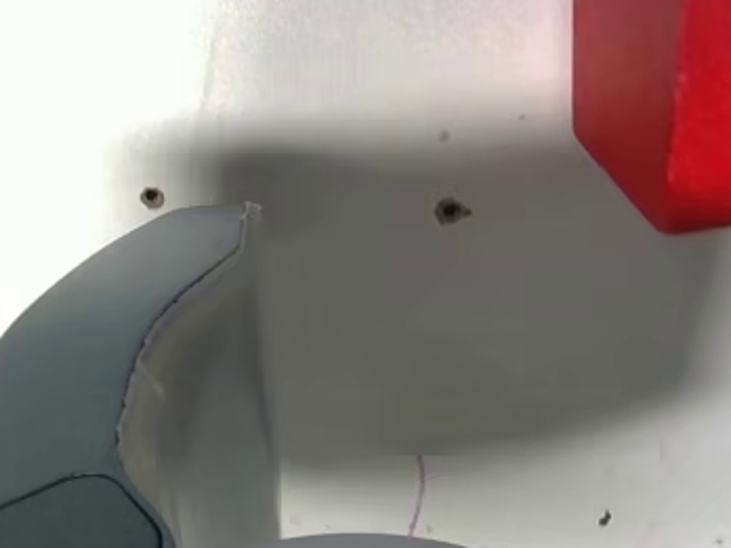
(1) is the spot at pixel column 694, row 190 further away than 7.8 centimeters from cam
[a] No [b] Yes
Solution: b
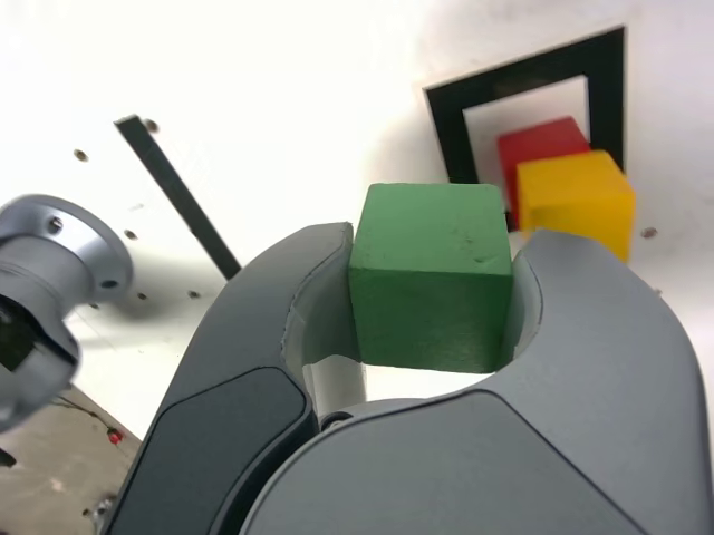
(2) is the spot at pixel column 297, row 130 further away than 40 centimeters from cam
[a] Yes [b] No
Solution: b
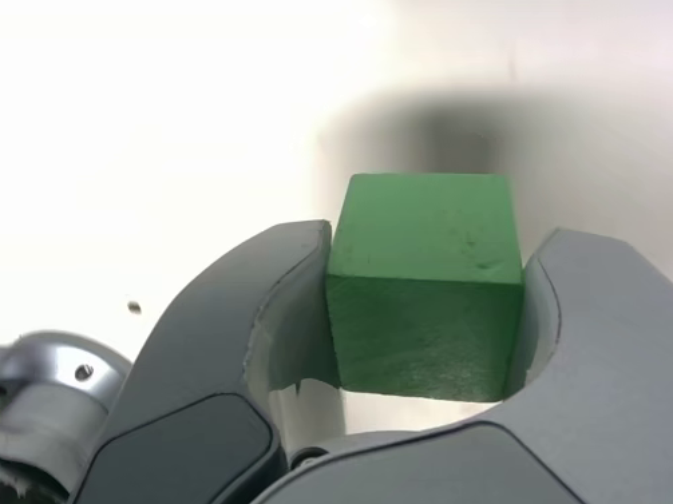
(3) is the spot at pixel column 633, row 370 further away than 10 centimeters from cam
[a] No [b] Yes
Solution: a
